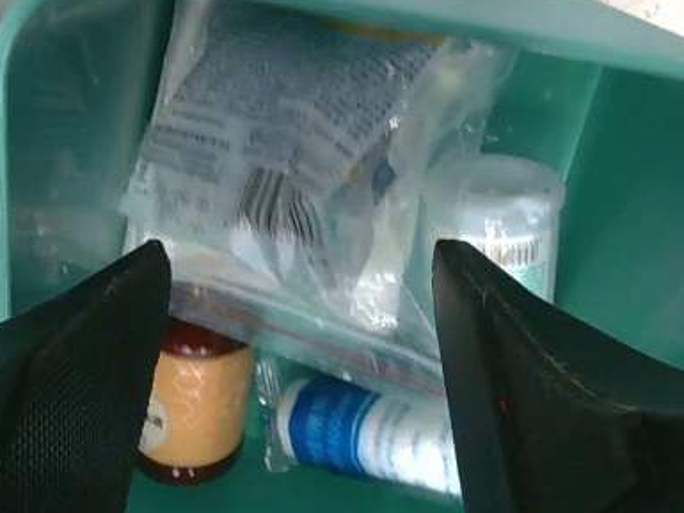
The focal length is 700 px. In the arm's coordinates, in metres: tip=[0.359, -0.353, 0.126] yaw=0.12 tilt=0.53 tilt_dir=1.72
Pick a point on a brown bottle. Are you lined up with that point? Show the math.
Brown bottle: pixel (205, 371)
Spot straight below the gripper: (303, 235)
Error right in the image ≈ -0.037 m
Error up in the image ≈ -0.074 m
Image right, in the arm's axes = (cos(yaw), sin(yaw)) = (cos(0.12), sin(0.12)) = (0.993, 0.120)
Image up, in the arm's axes = (-sin(yaw), cos(yaw)) = (-0.120, 0.993)
Move = error right × image right + error up × image up = -0.037 × (0.993, 0.120) + (-0.074) × (-0.120, 0.993) = (-0.028, -0.078) m
Goal = tip + move = (0.359, -0.353) + (-0.028, -0.078) = (0.331, -0.431) m
Length of the move = √((-0.028)² + (-0.078)²) = 0.083 m
Lined up (within 0.02 m)? 0.083 ≥ 0.02, so no
